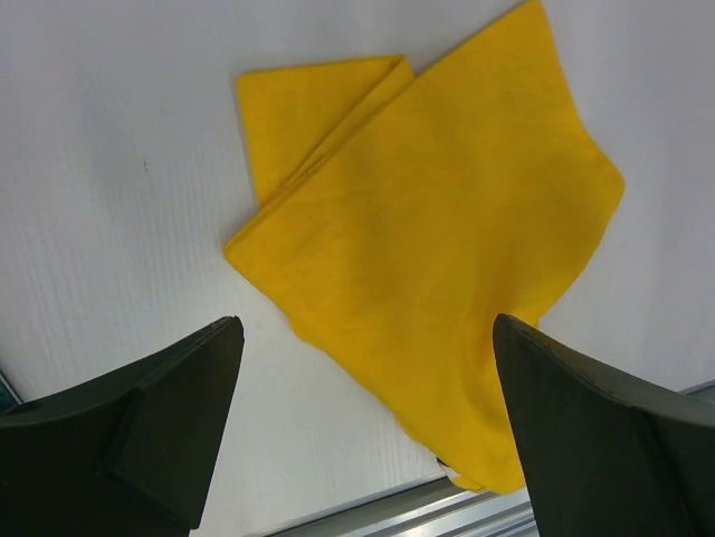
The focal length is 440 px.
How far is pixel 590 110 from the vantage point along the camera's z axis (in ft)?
1.075

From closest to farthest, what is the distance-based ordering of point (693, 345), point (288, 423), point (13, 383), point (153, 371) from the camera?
point (153, 371) < point (13, 383) < point (288, 423) < point (693, 345)

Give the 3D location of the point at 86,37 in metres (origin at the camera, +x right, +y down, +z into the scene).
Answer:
(-0.140, -0.117, 0.218)

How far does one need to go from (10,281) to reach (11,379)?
0.194 feet

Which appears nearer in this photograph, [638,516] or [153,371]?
[638,516]

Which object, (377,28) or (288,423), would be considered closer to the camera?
(377,28)

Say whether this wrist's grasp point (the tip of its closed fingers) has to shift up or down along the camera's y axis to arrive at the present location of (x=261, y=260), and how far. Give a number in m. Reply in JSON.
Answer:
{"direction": "up", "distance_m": 0.025}

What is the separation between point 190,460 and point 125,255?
0.180 metres

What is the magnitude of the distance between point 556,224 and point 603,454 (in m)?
0.269

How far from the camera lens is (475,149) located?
298 mm

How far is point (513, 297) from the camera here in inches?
11.50

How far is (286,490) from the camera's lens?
329mm

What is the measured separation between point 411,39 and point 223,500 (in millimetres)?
340

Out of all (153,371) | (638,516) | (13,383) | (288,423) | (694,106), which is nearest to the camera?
(638,516)

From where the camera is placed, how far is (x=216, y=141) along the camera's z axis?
0.250m

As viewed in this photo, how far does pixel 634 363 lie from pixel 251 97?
1.372ft

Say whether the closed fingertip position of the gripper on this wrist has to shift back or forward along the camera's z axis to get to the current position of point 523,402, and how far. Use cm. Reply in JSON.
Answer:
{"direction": "back", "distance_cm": 2.9}

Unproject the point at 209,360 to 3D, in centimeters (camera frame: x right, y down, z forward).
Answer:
(-4.2, 2.5, 11.9)

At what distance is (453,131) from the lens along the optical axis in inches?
11.35

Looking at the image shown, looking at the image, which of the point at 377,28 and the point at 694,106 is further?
the point at 694,106

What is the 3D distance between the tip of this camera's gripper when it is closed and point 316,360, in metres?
0.169

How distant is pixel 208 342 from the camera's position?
0.119 meters

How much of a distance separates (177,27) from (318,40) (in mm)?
77

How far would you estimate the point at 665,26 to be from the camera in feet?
1.081

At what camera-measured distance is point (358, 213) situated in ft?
0.887

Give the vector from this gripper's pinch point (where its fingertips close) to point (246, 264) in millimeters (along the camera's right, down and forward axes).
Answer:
(-71, -22, 114)

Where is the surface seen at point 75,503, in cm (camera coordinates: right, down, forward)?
(-4.5, 3.7, 6.8)
